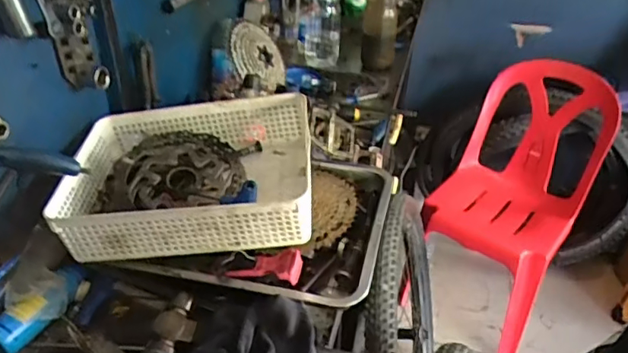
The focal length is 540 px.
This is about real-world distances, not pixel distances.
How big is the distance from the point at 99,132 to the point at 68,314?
0.911 feet

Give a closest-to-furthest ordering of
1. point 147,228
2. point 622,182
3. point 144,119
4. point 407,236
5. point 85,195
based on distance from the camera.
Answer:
point 147,228
point 85,195
point 144,119
point 407,236
point 622,182

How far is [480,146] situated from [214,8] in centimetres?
105.7

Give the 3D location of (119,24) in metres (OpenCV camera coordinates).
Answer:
(-0.297, -0.232, 0.820)

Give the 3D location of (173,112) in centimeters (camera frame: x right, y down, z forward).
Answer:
(-21.2, -9.6, 81.2)

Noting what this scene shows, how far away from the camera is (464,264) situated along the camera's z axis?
2.023 m

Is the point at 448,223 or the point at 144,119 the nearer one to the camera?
the point at 144,119

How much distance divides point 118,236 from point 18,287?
0.137 meters

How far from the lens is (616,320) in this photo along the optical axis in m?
1.712

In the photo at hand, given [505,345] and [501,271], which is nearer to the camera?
[505,345]

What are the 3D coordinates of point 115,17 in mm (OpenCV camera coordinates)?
(-297, -238, 806)

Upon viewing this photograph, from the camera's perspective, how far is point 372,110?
1.155 meters

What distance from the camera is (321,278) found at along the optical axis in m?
0.707

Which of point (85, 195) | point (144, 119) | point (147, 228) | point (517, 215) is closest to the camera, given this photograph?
point (147, 228)

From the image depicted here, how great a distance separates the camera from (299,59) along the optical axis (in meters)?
1.401

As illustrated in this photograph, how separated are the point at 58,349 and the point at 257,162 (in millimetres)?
357

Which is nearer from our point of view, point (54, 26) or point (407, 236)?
point (54, 26)

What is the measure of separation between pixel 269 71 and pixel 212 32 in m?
0.146

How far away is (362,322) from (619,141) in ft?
3.851

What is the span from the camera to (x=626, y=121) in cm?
167.7

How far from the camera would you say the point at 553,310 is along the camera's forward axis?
5.652 feet

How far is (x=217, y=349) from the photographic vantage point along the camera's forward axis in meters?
0.599

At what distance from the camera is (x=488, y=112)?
1.745 metres
